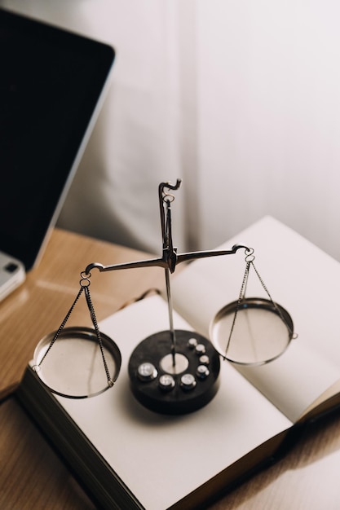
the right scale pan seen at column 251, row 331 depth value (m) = 0.884
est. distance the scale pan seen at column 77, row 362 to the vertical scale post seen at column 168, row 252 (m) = 0.126
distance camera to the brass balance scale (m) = 0.910
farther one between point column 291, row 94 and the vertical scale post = point column 291, row 94
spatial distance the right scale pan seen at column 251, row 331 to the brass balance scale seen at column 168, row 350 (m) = 0.076
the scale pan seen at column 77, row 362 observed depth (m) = 0.861
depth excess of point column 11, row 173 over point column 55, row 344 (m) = 0.228
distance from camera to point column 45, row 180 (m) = 1.073
